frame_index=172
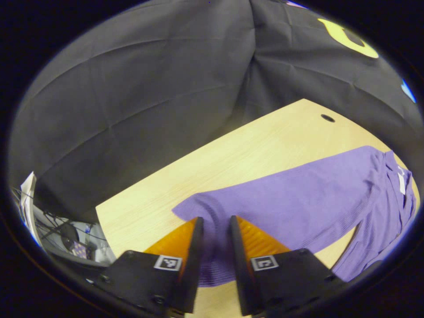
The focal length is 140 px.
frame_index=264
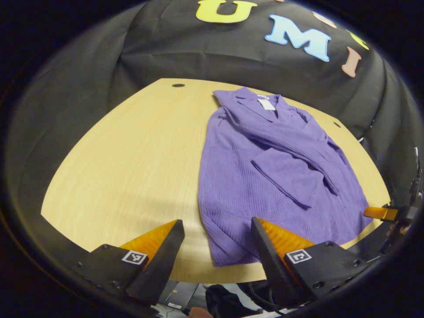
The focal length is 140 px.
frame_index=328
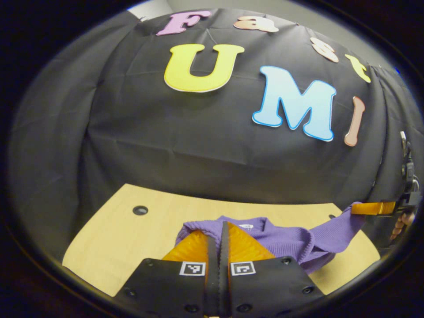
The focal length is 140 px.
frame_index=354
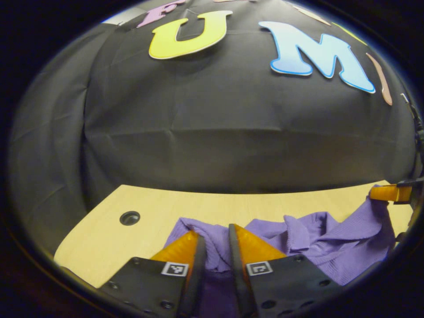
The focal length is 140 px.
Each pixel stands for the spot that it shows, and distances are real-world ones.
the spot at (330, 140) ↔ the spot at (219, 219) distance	39.7 cm
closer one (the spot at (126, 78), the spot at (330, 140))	The spot at (330, 140)
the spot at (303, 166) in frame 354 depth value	35.6 cm
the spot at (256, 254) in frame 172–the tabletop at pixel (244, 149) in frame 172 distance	21.3 cm
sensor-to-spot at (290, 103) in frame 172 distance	72.3 cm
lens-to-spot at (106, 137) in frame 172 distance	54.2 cm
